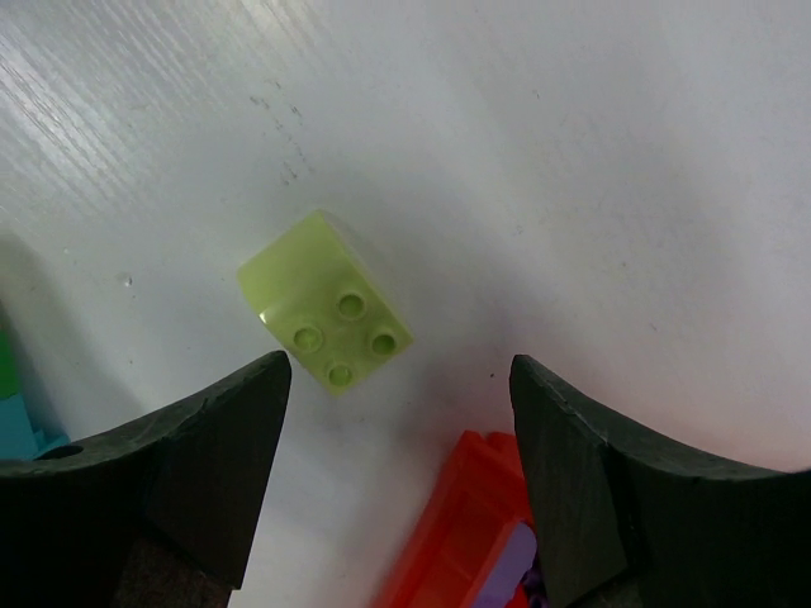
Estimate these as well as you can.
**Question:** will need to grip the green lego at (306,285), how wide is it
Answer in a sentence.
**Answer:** The width across the green lego at (306,285) works out to 30mm.

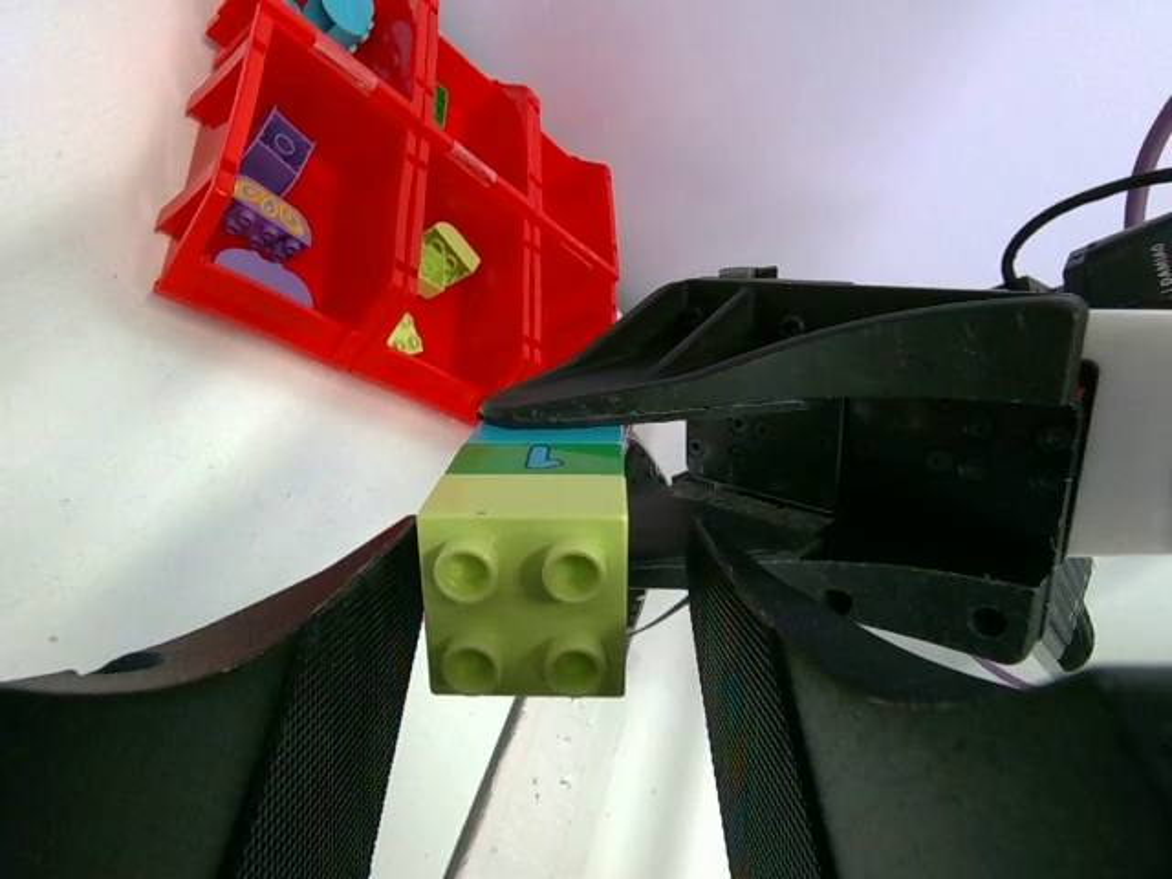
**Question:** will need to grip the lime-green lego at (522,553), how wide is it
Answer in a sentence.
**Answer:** The width across the lime-green lego at (522,553) works out to 32mm.

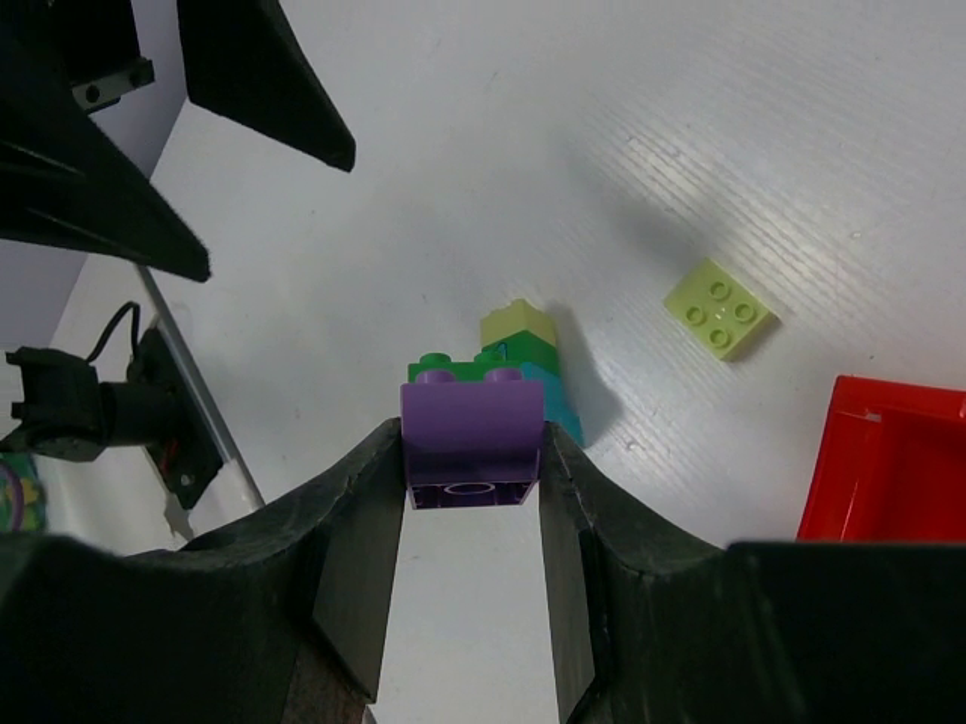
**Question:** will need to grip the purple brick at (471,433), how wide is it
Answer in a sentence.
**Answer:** The width across the purple brick at (471,433) works out to 31mm.

